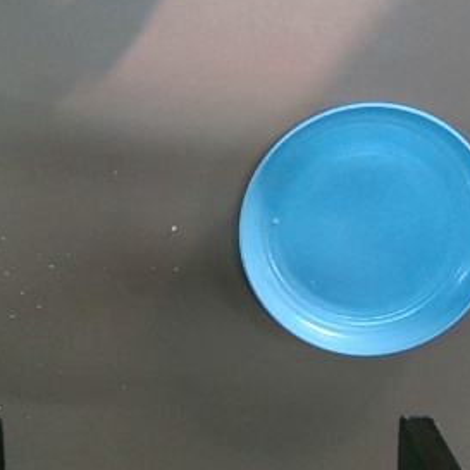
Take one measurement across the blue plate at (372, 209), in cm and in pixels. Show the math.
Real size ≈ 19.8 cm
Edges: (314, 117), (425, 339)
Size in the image = √((425 - 314)² + (339 - 117)²) = 248 px
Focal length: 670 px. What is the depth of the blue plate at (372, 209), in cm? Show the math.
Depth = focal length · real size / size in the image = 670 · 19.8 / 248 = 53.5 cm
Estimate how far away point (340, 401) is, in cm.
56.0
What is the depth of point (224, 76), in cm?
50.9
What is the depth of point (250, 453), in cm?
56.8
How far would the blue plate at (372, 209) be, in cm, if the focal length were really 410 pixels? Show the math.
Depth = focal length · real size / size in the image = 410 · 19.8 / 248 = 32.7 cm
